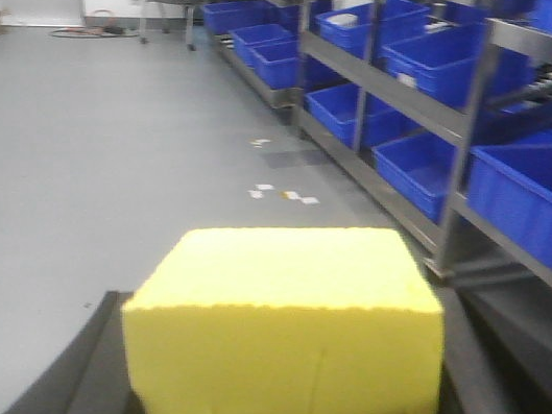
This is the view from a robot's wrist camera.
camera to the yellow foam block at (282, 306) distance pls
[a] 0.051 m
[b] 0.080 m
b

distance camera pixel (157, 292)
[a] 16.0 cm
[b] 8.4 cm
b

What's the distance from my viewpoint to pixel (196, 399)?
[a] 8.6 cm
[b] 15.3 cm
a

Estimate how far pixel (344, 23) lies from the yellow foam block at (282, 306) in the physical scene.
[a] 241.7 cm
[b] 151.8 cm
a

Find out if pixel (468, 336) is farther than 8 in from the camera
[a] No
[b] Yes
a

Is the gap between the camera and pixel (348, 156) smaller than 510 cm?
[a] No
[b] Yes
b

